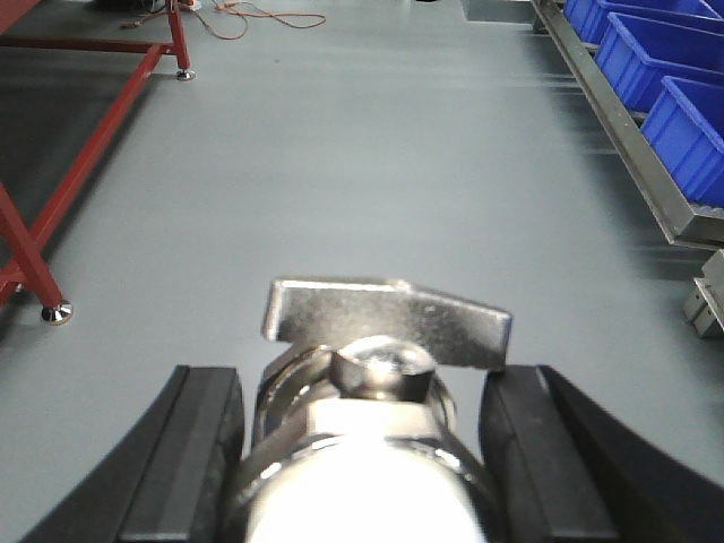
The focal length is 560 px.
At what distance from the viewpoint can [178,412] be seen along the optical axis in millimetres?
105

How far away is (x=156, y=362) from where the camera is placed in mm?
1345

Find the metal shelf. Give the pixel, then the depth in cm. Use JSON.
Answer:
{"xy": [615, 125], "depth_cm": 170.3}

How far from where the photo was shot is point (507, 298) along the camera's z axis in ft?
5.082

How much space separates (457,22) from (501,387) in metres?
3.057

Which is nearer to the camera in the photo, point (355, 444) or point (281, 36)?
point (355, 444)

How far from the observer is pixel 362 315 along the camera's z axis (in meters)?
0.112

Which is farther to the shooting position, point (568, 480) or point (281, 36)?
point (281, 36)

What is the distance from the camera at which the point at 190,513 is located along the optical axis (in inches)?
3.29

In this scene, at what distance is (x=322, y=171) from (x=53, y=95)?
119.0 cm

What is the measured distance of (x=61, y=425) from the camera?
122.7 cm

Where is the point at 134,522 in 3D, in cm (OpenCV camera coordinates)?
(-3.2, 3.8, 8.1)

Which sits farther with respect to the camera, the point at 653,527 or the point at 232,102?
the point at 232,102

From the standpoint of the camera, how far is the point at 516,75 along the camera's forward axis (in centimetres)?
249.8

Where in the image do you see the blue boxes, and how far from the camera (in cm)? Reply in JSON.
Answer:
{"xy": [683, 120], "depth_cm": 144.1}

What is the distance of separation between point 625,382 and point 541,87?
146.5 cm

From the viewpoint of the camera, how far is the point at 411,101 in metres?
2.306

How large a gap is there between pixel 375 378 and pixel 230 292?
1.464 metres

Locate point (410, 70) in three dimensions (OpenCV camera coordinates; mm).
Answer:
(215, -815, 2504)
